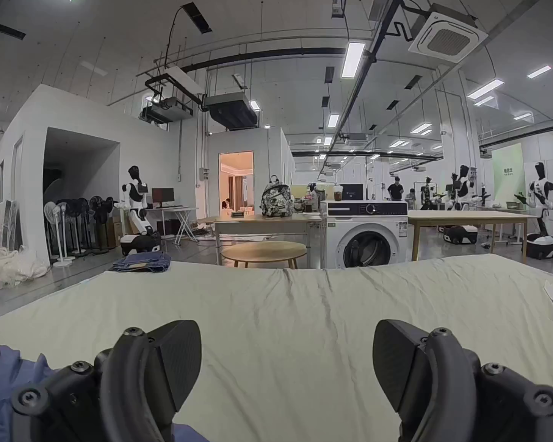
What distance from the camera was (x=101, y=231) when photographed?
352.4 centimetres

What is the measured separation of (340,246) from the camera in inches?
55.38

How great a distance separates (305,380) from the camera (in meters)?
0.298

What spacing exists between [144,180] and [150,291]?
16.927 ft

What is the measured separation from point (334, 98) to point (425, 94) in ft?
11.808

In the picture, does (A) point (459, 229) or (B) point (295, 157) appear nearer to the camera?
(A) point (459, 229)

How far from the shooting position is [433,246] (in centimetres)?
349.6

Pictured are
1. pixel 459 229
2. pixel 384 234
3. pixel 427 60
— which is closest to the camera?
pixel 384 234

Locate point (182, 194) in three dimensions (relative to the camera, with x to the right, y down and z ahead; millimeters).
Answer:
(-2695, -766, 5831)

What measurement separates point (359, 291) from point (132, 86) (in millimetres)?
7201

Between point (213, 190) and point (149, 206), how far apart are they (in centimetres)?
212.9

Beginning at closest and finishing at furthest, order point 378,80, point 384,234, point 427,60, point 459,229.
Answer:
point 384,234
point 459,229
point 427,60
point 378,80

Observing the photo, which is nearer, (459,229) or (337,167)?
(459,229)

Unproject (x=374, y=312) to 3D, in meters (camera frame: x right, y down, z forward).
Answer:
(0.257, 0.242, 0.496)

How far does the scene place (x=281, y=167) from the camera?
635.9cm

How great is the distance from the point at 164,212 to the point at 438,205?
775.7cm

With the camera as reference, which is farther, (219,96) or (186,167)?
(186,167)

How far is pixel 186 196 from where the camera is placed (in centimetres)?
583.0

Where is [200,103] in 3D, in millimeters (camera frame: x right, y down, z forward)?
(-2124, -3261, 5218)

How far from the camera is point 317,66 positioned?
572.4 cm

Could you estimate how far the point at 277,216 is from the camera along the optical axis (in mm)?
1646

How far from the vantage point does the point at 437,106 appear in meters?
5.274

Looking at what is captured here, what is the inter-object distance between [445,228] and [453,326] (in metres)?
4.327
